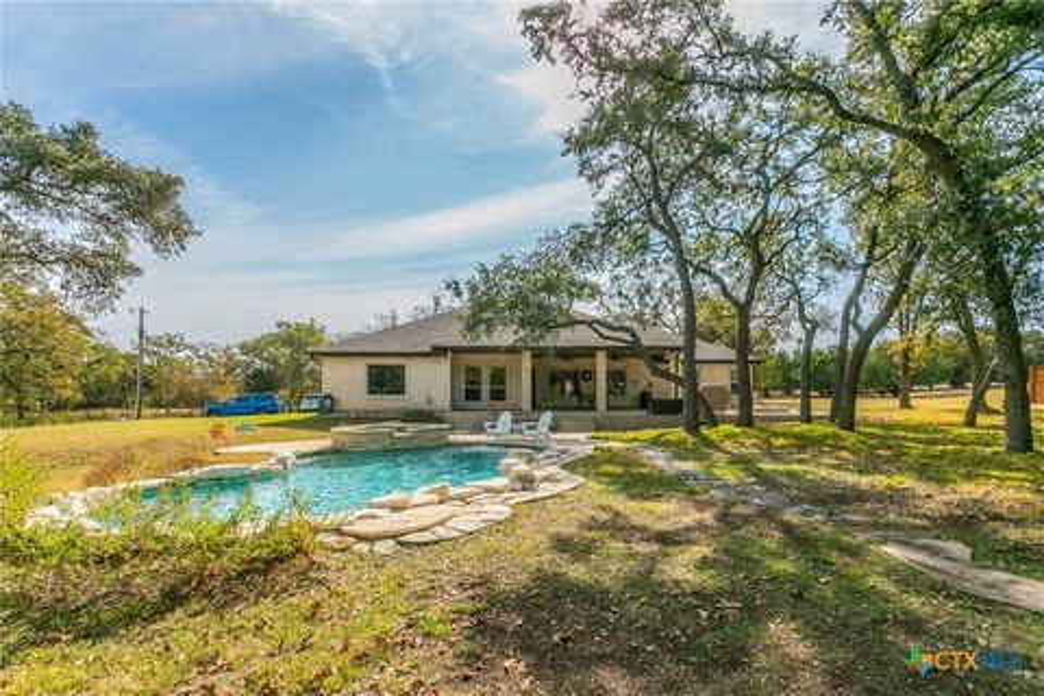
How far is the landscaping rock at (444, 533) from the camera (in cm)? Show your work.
Endpoints: (428, 531), (464, 534)
True span ≈ 40.1 cm
Span in the image = √((464 − 428)² + (534 − 531)²) = 36 px
Focal length ≈ 540 px
Distance = focal length × true span ÷ span in the image = 540 × 40.1 ÷ 36 = 601.5 cm
